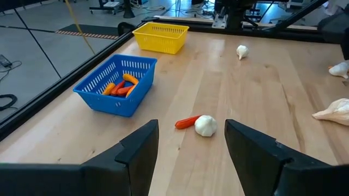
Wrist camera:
Operator: Quick one: depth of the garlic bulb at (205, 126)?
Robot: 11.5 in.
Operator: Give the along-axis distance from the fingertip plane to the red pepper at (187, 122).
Robot: 7.4 in.
Operator: How far do I need to slide sideways to line up with the garlic bulb at (205, 126)?
Robot: Right 1.5 in.
Operator: Is the pointing axis of your fingers within 2 in of the red pepper at (187, 122)? (Y/N)
Robot: N.
